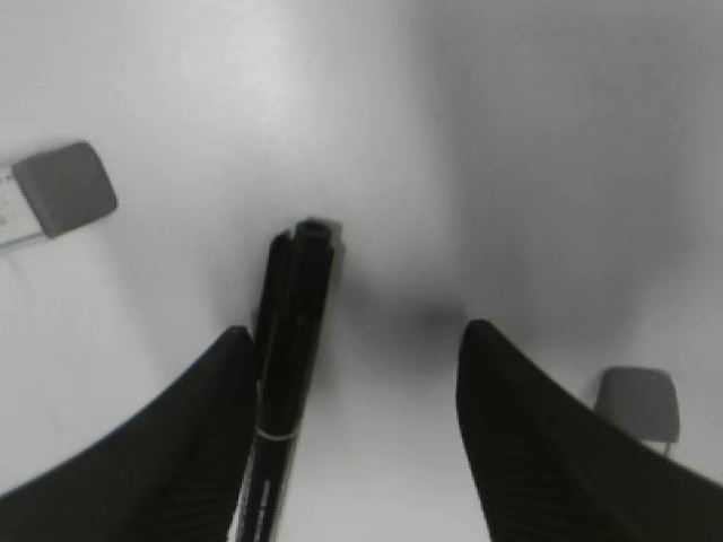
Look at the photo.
Query: Would pulling the eraser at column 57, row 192 to the right bring it closer to the centre of the photo?
1: no 2: yes
Result: 2
Query: From which side should air be blown at the eraser to move it toward the photo's middle, right or left?
1: right 2: left
Result: 2
